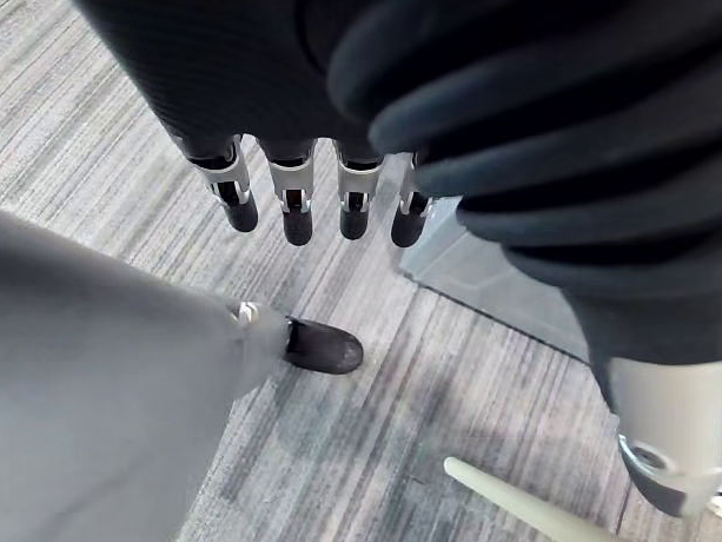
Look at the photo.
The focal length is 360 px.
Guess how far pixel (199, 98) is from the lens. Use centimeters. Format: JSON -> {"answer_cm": 7.8}
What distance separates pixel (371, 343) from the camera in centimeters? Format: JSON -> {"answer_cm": 53.6}
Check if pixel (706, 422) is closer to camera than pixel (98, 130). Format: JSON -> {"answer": true}
